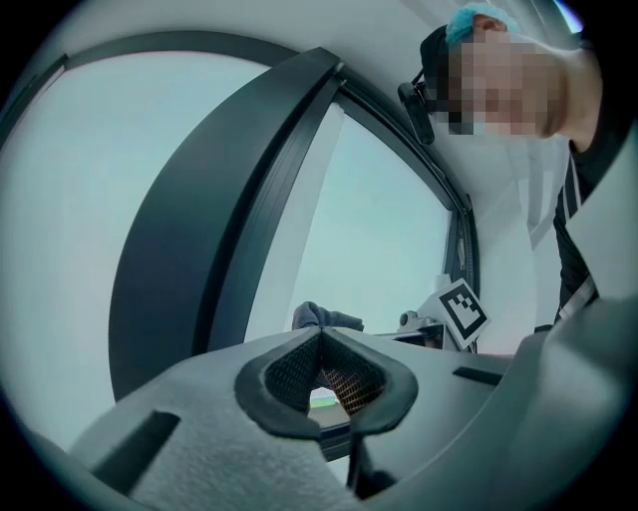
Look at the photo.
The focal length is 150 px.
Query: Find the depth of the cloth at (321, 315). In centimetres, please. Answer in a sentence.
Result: Its depth is about 16.0 centimetres.
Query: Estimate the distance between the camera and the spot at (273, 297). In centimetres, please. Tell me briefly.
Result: Estimated at 30.9 centimetres.
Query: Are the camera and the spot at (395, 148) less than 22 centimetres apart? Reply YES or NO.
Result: NO.
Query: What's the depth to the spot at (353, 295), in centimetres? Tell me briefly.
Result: 39.7 centimetres.
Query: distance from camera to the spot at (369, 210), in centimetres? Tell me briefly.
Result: Roughly 42.1 centimetres.
